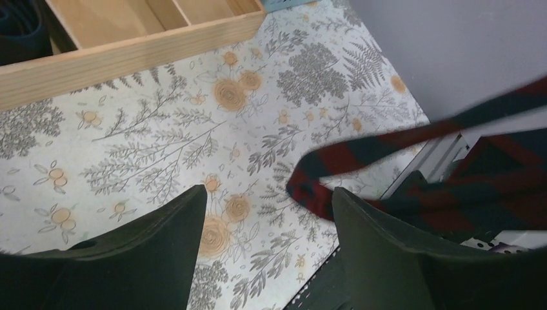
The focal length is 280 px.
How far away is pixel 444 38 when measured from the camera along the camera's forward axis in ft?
1.785

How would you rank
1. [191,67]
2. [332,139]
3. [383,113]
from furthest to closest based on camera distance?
[383,113]
[332,139]
[191,67]

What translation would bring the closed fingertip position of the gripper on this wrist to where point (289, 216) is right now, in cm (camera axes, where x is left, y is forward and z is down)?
(-2.0, 18.3, 5.1)

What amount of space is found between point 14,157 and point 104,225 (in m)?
0.090

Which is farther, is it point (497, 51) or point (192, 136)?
point (497, 51)

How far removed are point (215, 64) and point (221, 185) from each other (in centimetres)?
15.7

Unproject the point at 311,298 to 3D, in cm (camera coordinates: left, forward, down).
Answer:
(-4.1, 31.0, 15.7)

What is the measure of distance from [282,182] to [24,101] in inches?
10.27

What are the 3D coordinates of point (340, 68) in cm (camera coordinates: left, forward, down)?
(-11.3, 47.5, -15.3)

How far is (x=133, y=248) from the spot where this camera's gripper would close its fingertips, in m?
0.085

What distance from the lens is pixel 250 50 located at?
0.390 meters

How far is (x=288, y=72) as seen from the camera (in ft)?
1.348

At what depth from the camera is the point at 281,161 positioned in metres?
0.353

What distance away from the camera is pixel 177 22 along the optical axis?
12.06 inches

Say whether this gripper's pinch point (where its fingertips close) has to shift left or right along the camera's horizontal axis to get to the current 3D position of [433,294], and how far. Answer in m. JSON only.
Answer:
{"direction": "right", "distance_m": 0.036}

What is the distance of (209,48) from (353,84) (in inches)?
9.99

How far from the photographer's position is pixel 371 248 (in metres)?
0.095

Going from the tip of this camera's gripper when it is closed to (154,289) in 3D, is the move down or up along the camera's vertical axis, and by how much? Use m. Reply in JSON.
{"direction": "down", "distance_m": 0.022}

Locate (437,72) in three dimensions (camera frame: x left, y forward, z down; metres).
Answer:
(-0.343, 0.581, -0.180)

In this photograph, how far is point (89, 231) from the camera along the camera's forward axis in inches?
9.22

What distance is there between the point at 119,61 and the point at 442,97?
2.013 ft

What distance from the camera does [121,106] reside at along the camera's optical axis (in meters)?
0.280

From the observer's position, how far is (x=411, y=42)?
584mm

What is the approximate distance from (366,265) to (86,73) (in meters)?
0.282

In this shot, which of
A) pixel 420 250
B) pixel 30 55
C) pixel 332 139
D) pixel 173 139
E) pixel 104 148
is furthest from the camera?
pixel 332 139

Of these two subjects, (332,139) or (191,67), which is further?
(332,139)

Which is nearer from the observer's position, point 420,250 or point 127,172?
point 420,250
